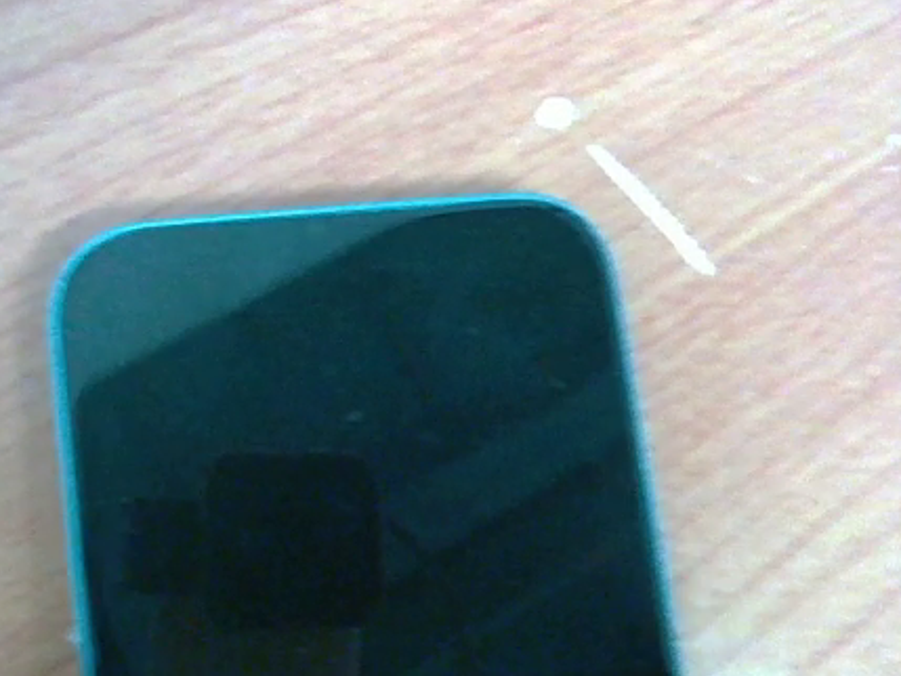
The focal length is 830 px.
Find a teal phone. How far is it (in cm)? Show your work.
Position in the image: (366, 569)
Endpoints: (79, 625), (659, 556)
Apparent size = √((659 − 79)² + (625 − 556)²) = 584 px
Real size ≈ 7.4 cm
Distance = focal length × real size ÷ apparent size = 830 × 7.4 ÷ 584 = 10.5 cm
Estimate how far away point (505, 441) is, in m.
0.106
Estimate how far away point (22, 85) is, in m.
0.106
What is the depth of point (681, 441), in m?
0.112
